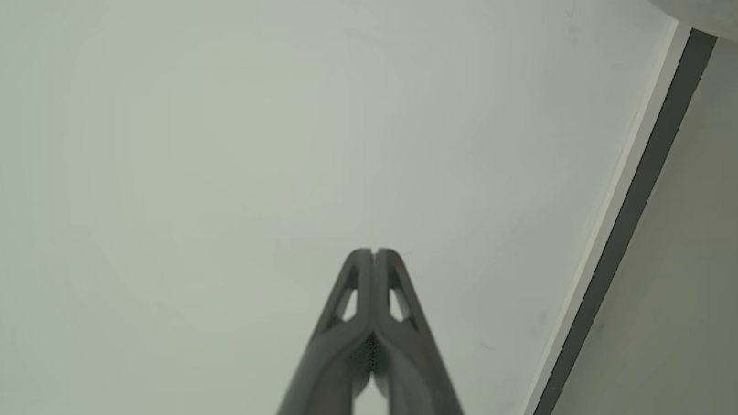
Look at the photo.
### Find the distance between the surface at (42, 3) and the camera. Use a full sentence.
The camera is separated from the surface at (42, 3) by 54.0 centimetres.

### Length of the straight line joining the surface at (622, 84) and the surface at (731, 23)? Use a full sentence.
The surface at (731, 23) lies at a distance from the surface at (622, 84) of about 38.2 centimetres.

### How far away does the surface at (524, 303) sit from the point where this was shot? Use a full sentence.
In camera coordinates, the surface at (524, 303) has a depth of 79.1 centimetres.

